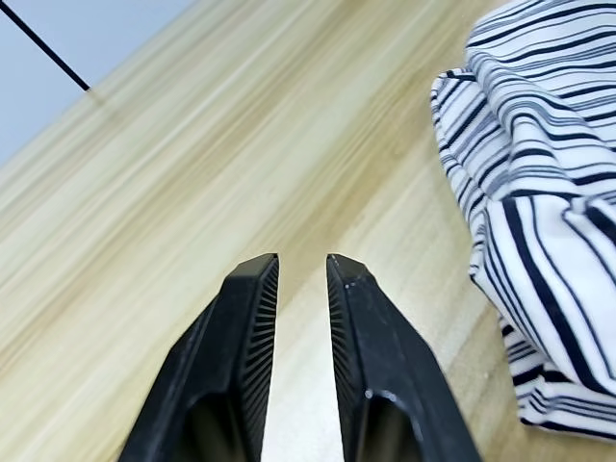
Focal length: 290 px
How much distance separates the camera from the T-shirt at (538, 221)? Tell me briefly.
11.1 centimetres, roughly.
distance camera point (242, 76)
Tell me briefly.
Looks like 38.2 centimetres.
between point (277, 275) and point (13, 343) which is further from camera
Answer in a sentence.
That would be point (13, 343).
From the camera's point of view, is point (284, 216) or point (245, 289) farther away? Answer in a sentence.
Point (284, 216) is deeper.
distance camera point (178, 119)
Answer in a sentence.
It's roughly 38.5 centimetres from the lens.
